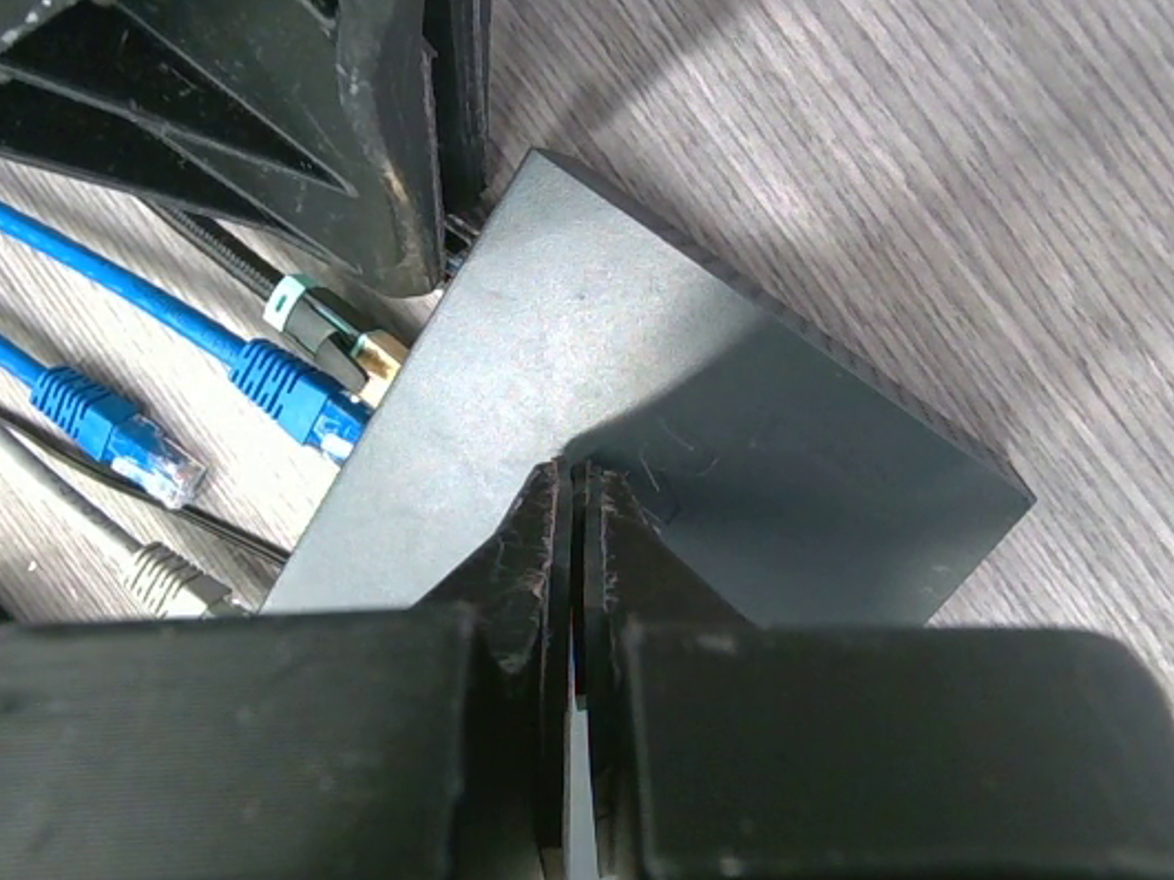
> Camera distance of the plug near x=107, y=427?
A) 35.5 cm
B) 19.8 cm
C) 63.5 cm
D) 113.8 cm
B) 19.8 cm
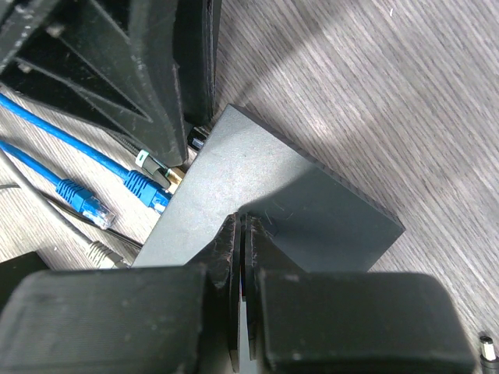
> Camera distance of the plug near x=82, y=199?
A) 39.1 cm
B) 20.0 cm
B) 20.0 cm
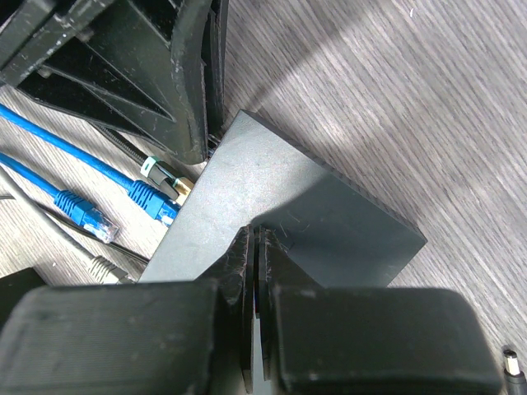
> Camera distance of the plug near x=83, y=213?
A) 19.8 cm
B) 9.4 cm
A) 19.8 cm
